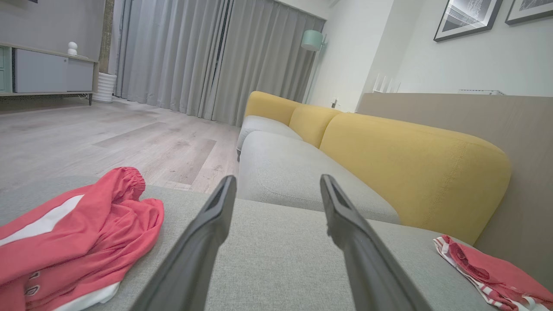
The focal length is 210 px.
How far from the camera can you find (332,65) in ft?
8.786

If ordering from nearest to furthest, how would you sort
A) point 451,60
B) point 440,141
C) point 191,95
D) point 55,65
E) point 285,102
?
point 440,141, point 451,60, point 55,65, point 285,102, point 191,95

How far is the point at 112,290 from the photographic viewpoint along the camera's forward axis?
191 mm

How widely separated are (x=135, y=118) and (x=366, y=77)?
238.6 cm

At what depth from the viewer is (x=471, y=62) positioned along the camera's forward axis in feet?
4.166

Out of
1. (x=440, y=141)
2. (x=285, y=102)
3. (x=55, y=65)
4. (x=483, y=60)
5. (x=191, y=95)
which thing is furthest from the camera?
(x=191, y=95)

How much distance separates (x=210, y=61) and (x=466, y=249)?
143.57 inches

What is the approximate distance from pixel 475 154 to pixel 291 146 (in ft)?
2.706

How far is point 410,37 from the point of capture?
1.789 m

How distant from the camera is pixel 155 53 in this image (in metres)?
3.080

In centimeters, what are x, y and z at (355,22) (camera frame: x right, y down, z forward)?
(87.8, -160.5, 232.0)

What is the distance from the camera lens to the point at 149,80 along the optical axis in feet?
10.424

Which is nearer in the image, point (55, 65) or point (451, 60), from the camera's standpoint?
point (451, 60)

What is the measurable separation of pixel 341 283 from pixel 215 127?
2.936m

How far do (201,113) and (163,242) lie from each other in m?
3.504

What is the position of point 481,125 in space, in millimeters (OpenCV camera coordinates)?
(897, -173, 889)

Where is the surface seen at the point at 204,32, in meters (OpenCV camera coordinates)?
(-1.079, -1.997, 3.121)

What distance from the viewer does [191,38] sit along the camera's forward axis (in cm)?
309.7

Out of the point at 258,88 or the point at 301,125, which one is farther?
the point at 258,88

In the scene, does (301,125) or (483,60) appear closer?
(483,60)

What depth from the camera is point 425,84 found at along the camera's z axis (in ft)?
5.188

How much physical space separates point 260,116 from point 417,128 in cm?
196.9

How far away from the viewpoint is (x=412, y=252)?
0.421 metres
